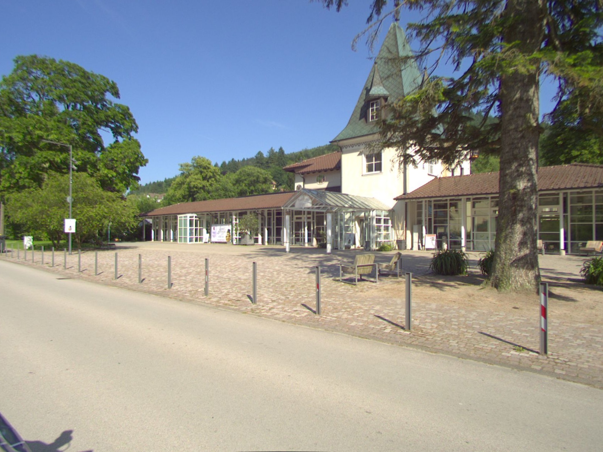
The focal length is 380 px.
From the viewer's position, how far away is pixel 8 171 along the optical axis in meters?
39.9

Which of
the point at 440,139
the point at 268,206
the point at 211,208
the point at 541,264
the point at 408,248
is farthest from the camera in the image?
the point at 211,208

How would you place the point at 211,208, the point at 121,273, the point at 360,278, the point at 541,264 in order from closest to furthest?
1. the point at 541,264
2. the point at 360,278
3. the point at 121,273
4. the point at 211,208

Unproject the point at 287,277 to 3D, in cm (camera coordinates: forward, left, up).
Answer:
(1193, 45, -160)

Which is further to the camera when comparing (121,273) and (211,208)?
(211,208)

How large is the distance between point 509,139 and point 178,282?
10249mm

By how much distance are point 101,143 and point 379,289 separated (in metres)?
42.0

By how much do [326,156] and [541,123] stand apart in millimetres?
33455

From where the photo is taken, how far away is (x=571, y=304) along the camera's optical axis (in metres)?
7.41

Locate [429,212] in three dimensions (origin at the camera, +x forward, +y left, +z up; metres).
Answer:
(25.41, -8.48, 0.89)

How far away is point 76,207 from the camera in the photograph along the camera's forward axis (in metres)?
27.1

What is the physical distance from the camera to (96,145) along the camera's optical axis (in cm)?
4258

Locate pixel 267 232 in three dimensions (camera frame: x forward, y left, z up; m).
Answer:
(35.61, 3.23, -0.65)

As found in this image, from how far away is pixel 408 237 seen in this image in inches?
994

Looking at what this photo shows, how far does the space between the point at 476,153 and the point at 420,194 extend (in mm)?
13045

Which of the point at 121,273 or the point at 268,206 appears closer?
the point at 121,273

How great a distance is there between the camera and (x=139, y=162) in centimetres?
4344

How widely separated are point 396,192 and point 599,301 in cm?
1866

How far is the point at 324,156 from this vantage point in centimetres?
4192

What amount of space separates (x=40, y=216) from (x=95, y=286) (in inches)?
854

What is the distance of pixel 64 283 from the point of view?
1174cm

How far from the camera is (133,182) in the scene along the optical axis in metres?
40.8
